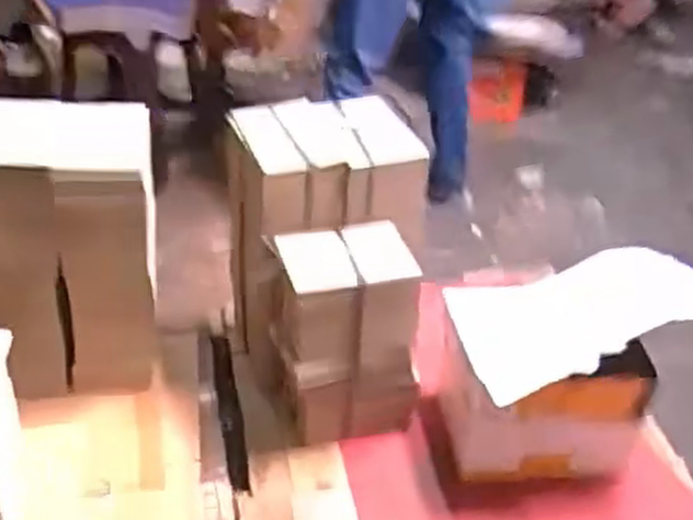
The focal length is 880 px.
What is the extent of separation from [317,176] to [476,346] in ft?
1.262

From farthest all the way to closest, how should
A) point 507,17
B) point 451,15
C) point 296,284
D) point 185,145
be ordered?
1. point 185,145
2. point 507,17
3. point 451,15
4. point 296,284

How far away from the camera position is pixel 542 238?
2.567 meters

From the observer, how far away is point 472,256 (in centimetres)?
208.8

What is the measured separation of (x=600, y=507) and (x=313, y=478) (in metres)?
0.493

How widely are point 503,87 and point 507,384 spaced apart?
1.542m

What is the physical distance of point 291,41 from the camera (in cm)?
289.1

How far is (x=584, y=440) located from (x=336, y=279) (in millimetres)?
515

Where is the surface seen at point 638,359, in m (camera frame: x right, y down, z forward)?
(0.464, 0.158, 1.427)

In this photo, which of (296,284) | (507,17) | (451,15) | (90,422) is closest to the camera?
(296,284)

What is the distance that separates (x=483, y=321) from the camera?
149.9 cm

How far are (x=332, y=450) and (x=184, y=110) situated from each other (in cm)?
153.9

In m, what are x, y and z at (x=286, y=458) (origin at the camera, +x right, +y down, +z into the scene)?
(-0.109, 0.362, 1.615)

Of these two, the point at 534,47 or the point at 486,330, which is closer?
the point at 486,330

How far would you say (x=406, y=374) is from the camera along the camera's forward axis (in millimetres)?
1606

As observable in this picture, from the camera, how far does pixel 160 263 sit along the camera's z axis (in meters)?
2.446

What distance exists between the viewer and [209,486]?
156.0 cm

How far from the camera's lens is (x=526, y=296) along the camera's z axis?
1549mm

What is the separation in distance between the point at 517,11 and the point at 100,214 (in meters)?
1.562

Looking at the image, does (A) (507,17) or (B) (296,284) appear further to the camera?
(A) (507,17)

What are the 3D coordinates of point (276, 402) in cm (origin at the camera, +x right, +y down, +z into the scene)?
(-13.4, 27.4, 170.4)

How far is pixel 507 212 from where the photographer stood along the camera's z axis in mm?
2645

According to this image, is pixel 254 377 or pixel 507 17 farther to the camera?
pixel 507 17
